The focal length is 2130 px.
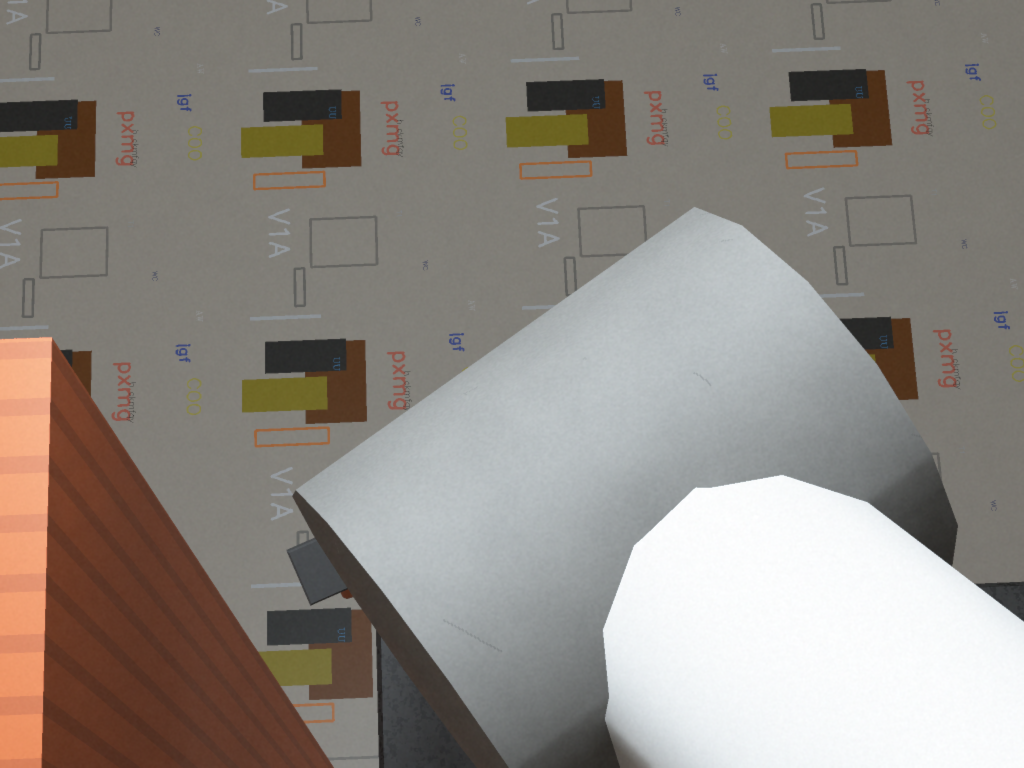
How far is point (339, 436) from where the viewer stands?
5.771 ft

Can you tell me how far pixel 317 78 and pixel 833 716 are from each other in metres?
1.56

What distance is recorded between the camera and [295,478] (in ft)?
5.74

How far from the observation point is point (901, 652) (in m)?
0.35

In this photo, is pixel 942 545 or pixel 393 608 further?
pixel 942 545

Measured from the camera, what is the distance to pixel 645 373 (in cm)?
39.5

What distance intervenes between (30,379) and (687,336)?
0.638 feet

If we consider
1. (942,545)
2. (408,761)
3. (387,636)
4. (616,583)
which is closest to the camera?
(616,583)

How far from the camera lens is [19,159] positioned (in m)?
1.83

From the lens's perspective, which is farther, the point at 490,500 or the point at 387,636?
the point at 387,636

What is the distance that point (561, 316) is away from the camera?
41.7 cm

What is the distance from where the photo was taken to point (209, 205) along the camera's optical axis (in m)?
1.82

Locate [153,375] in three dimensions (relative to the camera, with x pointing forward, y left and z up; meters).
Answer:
(1.775, 0.299, 0.007)

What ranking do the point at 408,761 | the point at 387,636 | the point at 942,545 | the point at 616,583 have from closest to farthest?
the point at 616,583 → the point at 942,545 → the point at 387,636 → the point at 408,761

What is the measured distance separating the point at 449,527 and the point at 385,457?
25 mm

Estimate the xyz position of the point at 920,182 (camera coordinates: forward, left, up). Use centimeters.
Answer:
(182.5, -35.1, 17.3)

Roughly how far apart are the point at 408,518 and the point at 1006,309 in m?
1.47

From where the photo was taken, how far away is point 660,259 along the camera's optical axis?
1.366ft

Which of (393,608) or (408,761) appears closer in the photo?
(393,608)

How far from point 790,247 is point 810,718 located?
1.48m

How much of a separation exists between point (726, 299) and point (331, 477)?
0.271 feet

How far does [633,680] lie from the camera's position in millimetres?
378

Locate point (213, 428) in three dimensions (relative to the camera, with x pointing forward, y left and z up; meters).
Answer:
(1.761, 0.247, -0.037)
